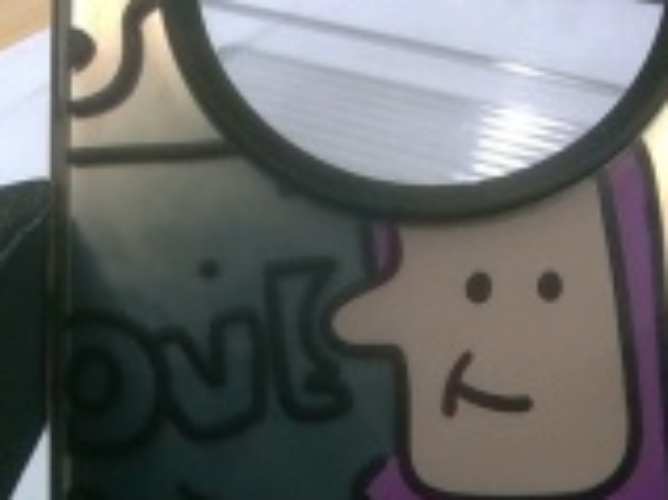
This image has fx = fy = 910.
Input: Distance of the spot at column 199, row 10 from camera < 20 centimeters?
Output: Yes
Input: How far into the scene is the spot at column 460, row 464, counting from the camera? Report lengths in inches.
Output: 3.0
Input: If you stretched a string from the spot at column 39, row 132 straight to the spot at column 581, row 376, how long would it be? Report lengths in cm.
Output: 36.8
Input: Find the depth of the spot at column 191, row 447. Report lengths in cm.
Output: 7.8
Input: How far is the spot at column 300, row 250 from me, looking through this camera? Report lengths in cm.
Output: 8.1
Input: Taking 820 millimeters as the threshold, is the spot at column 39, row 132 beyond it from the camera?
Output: No
